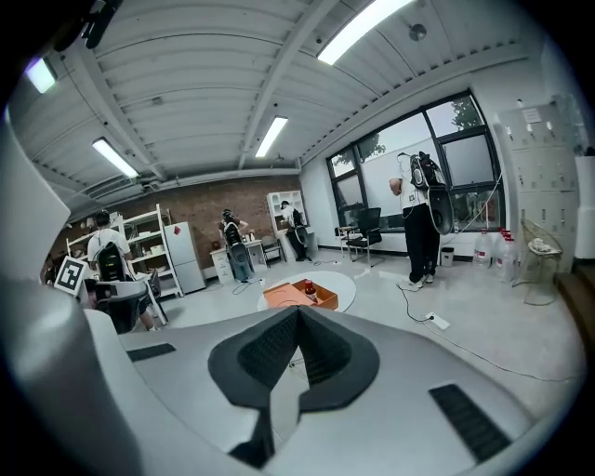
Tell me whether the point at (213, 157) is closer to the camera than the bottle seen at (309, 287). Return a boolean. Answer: false
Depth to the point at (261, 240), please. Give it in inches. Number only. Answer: 138.3
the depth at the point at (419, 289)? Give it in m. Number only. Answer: 1.271
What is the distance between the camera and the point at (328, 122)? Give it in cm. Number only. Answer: 246.4
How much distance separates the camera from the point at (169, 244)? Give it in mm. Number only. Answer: 2397
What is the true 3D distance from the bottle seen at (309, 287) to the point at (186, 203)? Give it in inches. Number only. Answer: 158.4
